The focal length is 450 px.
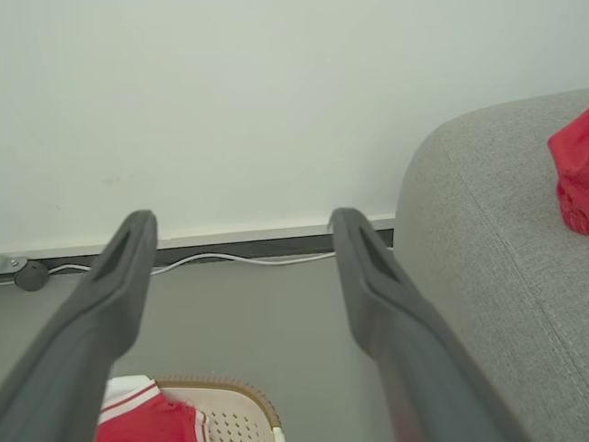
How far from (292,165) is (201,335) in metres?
0.287

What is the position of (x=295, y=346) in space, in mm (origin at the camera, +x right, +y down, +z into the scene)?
(-1, 171, 636)

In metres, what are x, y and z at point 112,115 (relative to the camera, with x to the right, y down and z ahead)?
(-0.267, -0.154, 0.621)

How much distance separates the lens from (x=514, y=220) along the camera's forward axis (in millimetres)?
342

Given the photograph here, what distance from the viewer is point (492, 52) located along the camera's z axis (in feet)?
1.939

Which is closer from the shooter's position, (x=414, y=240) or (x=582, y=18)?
(x=414, y=240)

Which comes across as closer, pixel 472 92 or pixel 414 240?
pixel 414 240

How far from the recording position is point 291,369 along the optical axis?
23.98 inches

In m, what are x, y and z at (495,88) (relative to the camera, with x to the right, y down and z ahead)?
(0.263, -0.176, 0.620)

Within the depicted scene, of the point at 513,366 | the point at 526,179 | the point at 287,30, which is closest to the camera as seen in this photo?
the point at 513,366

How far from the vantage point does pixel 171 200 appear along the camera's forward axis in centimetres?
71.7

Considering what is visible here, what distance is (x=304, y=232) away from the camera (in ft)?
2.447

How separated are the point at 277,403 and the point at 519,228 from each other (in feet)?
1.213

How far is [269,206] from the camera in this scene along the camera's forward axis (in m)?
0.731

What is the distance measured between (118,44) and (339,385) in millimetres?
526

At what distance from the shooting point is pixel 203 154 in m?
0.668

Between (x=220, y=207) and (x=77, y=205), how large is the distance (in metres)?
0.243

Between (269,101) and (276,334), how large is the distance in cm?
33.0

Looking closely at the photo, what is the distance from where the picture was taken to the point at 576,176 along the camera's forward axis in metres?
0.280

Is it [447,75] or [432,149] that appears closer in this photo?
[432,149]

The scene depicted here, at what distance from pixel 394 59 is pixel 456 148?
0.211m

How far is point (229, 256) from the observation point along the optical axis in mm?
772

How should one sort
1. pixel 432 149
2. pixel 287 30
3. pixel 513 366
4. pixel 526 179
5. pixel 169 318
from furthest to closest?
pixel 169 318, pixel 287 30, pixel 432 149, pixel 526 179, pixel 513 366
